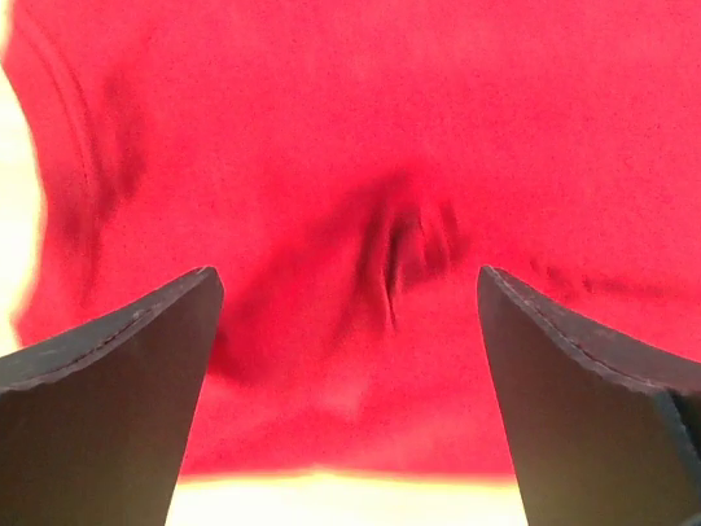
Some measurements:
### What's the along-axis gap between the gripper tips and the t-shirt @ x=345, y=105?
Depth-wise, along the approach, the t-shirt lies in front of the fingers by 101 mm.

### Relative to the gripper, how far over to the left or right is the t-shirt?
With respect to the gripper tips, the lateral displacement of the t-shirt is 4 mm to the left.

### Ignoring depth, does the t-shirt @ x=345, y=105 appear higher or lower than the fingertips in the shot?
In the shot, the t-shirt @ x=345, y=105 appears higher than the fingertips.

